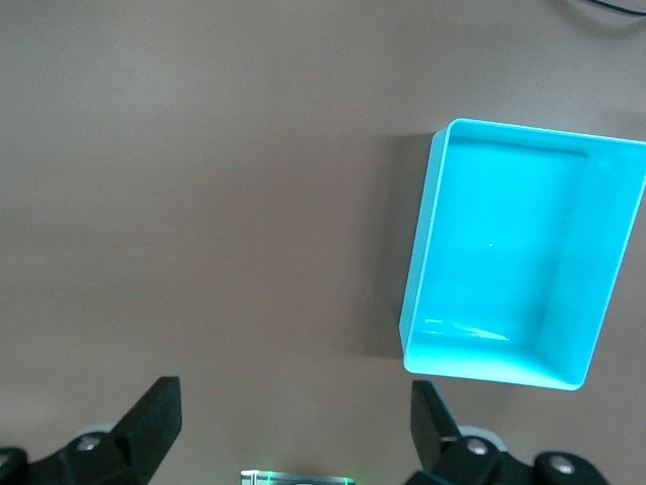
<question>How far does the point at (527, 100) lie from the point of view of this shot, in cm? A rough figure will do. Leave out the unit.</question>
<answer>53</answer>
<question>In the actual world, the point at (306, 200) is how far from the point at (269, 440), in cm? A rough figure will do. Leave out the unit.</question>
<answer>41</answer>
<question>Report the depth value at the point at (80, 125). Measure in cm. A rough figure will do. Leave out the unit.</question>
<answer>55</answer>
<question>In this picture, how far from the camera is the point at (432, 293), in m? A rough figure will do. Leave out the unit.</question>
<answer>0.59</answer>
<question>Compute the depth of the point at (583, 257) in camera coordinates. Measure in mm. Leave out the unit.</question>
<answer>537</answer>
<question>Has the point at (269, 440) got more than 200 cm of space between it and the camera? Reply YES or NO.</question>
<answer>NO.</answer>
